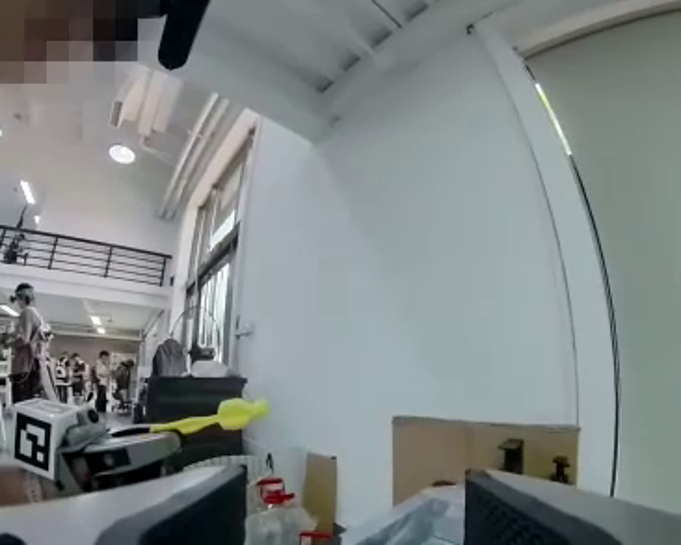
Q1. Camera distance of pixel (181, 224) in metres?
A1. 6.02

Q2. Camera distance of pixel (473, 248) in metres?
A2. 0.93

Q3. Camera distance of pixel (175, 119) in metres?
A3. 4.64

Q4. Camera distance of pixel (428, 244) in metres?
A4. 1.07

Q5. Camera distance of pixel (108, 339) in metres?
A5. 5.29

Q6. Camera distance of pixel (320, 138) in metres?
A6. 1.93

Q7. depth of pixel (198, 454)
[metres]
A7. 1.02

